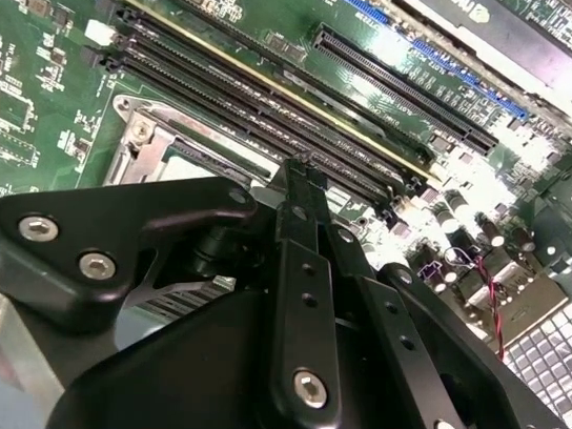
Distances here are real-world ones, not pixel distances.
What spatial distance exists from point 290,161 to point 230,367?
0.314 ft

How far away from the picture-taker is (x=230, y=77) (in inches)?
6.77

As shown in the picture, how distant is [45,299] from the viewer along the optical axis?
0.067 m

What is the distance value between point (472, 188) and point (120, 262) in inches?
6.88

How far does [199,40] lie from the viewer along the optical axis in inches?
5.36

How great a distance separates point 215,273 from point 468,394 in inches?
2.60

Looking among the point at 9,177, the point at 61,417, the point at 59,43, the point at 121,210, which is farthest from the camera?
the point at 9,177

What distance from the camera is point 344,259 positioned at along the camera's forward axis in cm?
11.5

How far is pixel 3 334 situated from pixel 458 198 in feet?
0.619

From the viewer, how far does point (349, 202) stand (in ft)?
0.677

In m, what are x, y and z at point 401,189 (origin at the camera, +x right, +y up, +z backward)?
(0.053, 0.011, -0.193)

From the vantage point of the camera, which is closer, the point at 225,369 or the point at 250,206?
the point at 225,369

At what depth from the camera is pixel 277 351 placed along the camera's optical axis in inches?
2.73

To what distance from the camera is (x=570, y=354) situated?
178mm

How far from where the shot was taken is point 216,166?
0.634ft

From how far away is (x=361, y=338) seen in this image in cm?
9.2

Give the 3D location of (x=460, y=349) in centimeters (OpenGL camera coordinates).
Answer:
(4.1, -3.2, -9.9)

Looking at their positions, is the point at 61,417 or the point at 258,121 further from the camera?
the point at 258,121

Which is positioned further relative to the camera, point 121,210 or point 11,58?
point 11,58

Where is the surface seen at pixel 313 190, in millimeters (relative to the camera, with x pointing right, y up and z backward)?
(10, 8, -145)

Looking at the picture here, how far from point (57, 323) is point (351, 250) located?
79 mm

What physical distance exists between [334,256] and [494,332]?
0.143 m

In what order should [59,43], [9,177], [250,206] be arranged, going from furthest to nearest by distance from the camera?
[9,177]
[59,43]
[250,206]
